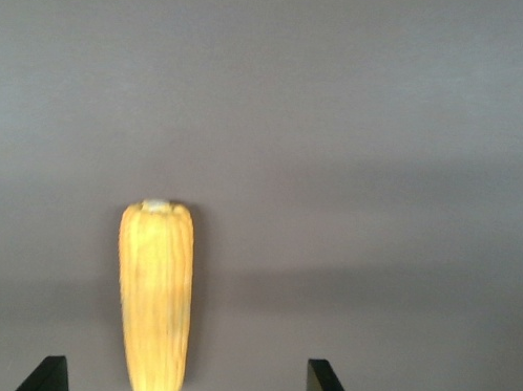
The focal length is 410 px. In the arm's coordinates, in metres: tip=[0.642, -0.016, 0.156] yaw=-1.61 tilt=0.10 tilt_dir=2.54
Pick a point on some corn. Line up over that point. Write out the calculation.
Corn: pixel (155, 226)
Going straight down, the gripper lands at: (212, 259)
Gap right in the picture ≈ -0.034 m
Gap up in the picture ≈ 0.035 m
Picture right, in the arm's axes = (cos(yaw), sin(yaw)) = (cos(-1.61), sin(-1.61)) = (-0.039, -0.999)
Picture up, in the arm's axes = (-sin(yaw), cos(yaw)) = (0.999, -0.039)
Move = gap right * picture right + gap up * picture up = -0.034 * (-0.039, -0.999) + 0.035 * (0.999, -0.039) = (0.036, 0.033) m
New position = tip + move = (0.642, -0.016) + (0.036, 0.033) = (0.678, 0.017) m
Distance to move = sqrt(0.036^2 + 0.033^2) = 0.049 m
Already lined up (within 0.02 m)? 0.049 >= 0.02, so no
